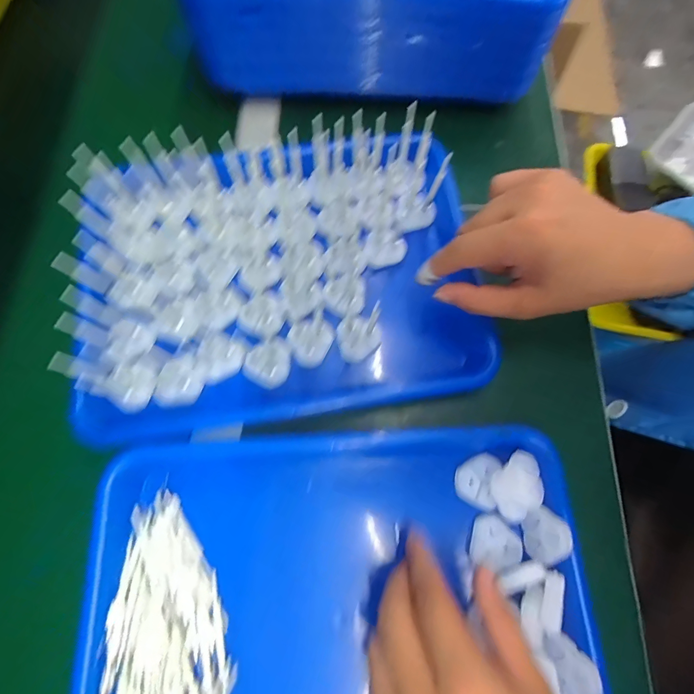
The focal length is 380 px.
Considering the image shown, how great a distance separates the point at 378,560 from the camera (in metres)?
0.295

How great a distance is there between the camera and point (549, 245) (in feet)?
0.771

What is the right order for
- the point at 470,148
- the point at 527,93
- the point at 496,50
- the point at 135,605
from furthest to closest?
the point at 470,148 > the point at 527,93 > the point at 496,50 > the point at 135,605

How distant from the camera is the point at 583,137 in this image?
1.158m

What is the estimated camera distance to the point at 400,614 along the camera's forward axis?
0.224 metres

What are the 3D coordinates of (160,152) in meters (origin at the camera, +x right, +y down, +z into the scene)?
(-0.150, -0.157, 0.308)

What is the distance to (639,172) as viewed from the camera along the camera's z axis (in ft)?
1.932

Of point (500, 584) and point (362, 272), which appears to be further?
point (362, 272)

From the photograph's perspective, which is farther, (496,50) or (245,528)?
(496,50)

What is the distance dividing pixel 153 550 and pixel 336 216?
304 mm

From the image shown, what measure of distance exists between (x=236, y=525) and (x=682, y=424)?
13.59 inches

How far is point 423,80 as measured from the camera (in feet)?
1.223

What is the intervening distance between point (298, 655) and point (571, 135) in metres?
1.418

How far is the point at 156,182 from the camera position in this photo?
0.315 meters

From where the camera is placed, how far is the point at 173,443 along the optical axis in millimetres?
283

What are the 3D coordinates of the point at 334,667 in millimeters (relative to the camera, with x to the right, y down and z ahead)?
(-8, 221, 263)

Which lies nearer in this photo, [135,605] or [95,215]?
[135,605]

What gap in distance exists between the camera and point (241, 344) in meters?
0.318

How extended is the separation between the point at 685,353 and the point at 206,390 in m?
0.390

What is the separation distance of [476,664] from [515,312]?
0.206 meters

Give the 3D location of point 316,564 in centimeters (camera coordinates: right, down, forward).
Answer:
(-2.3, 16.4, 28.6)

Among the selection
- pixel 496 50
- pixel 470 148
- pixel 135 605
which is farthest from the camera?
pixel 470 148

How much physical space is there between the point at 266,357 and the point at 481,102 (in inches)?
13.17
